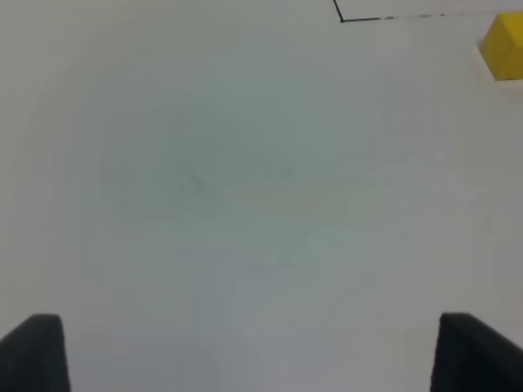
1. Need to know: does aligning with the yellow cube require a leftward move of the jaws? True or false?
False.
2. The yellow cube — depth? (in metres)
Roughly 0.465 m.
